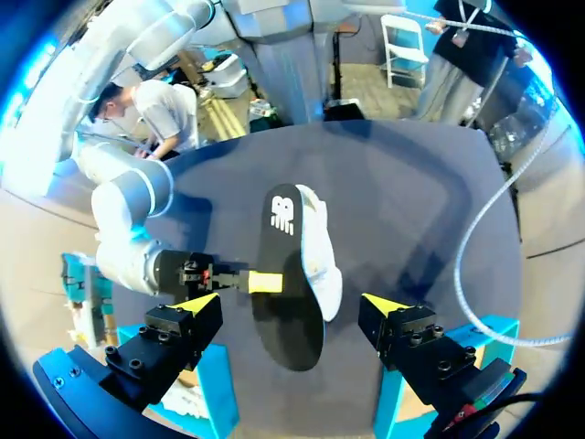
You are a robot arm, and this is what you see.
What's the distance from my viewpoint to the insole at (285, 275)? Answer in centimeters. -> About 23.1 cm.
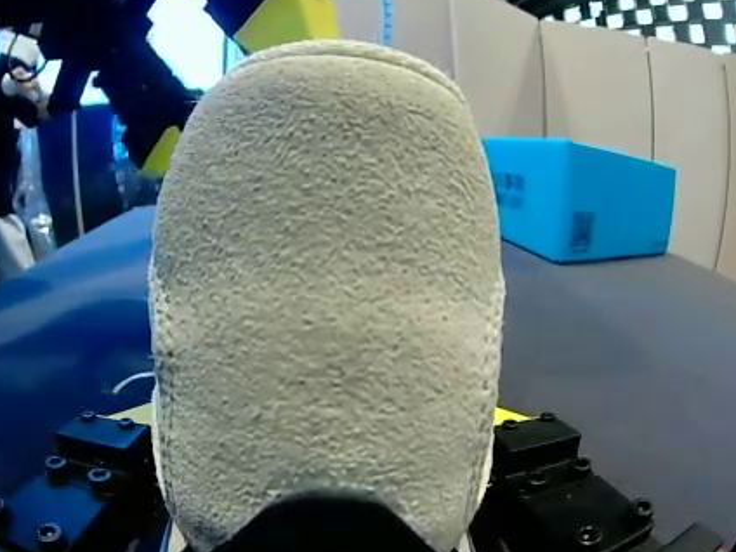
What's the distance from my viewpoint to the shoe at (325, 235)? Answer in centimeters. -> About 5.9 cm.
